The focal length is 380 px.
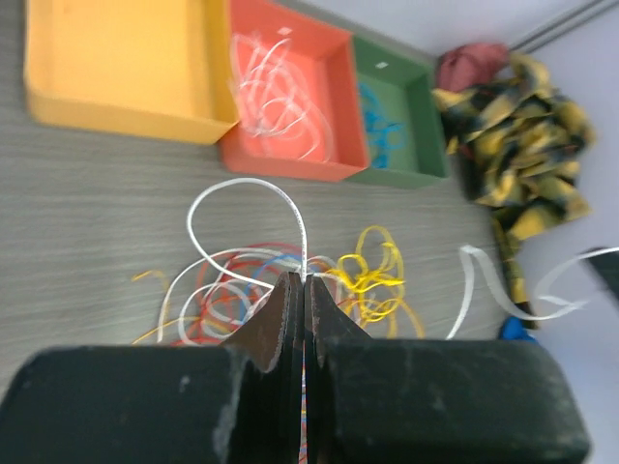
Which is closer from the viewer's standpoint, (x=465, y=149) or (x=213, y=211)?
(x=213, y=211)

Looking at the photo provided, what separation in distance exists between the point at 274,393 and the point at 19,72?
1.380 ft

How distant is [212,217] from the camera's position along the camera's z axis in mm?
420

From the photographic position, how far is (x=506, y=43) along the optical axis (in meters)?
0.77

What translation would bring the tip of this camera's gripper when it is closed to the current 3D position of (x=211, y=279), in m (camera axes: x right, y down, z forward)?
(-0.102, 0.030, 0.254)

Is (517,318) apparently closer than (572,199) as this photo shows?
No

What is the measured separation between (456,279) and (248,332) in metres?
0.65

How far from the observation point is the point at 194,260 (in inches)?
15.67

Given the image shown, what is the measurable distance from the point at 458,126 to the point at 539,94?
0.14m

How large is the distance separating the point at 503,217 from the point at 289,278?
751 millimetres

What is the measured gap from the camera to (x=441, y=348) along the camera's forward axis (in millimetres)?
34

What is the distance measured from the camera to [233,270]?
419mm

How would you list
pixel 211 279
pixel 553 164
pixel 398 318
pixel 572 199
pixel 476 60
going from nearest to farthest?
1. pixel 211 279
2. pixel 398 318
3. pixel 553 164
4. pixel 572 199
5. pixel 476 60

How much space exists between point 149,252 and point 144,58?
21.3 centimetres

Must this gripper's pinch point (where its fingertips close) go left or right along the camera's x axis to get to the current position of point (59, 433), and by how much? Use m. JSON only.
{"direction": "left", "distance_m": 0.016}

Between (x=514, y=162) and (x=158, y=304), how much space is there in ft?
1.99

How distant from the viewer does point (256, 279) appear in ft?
1.42

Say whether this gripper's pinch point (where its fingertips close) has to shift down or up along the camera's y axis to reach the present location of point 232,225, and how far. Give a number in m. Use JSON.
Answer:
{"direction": "up", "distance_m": 0.028}

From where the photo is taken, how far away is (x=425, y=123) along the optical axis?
2.113ft

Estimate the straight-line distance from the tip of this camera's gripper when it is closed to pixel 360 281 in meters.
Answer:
0.37

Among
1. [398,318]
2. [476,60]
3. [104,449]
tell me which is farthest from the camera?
[476,60]

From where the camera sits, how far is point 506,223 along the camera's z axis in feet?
2.49

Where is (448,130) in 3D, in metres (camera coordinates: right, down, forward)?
(0.248, -0.185, 0.679)

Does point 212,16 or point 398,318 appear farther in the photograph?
point 398,318

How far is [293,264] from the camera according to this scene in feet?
1.53

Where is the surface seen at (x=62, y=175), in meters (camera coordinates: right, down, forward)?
(-0.225, -0.053, 0.341)

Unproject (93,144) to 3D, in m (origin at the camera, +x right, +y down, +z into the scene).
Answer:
(-0.209, -0.086, 0.362)
